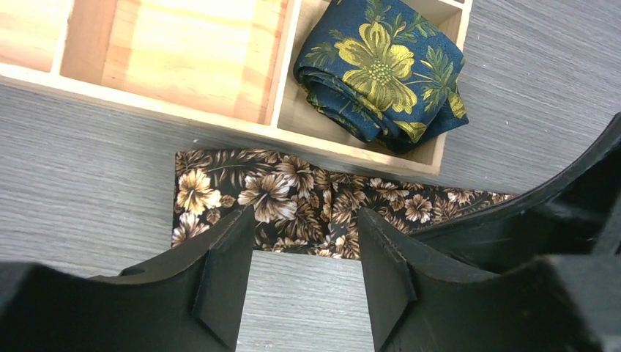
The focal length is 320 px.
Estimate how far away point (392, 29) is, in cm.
17.0
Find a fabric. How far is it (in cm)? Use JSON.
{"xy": [378, 66], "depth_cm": 17.0}
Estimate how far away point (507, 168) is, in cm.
27.9
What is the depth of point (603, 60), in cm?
30.0
